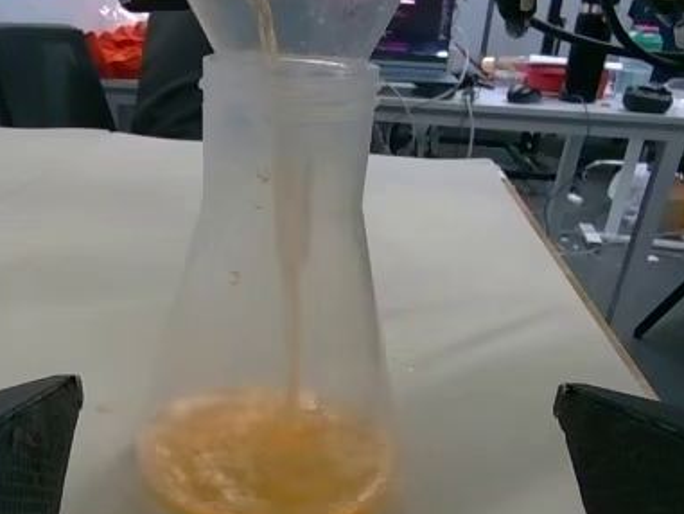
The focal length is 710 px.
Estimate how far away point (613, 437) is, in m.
0.088
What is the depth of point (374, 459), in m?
0.234
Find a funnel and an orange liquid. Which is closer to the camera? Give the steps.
Funnel: at (333, 15), depth: about 15.3 cm
Orange liquid: at (257, 469), depth: about 21.7 cm
Comparison: 15.3 < 21.7
Closer to the camera: funnel
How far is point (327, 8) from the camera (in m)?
0.151
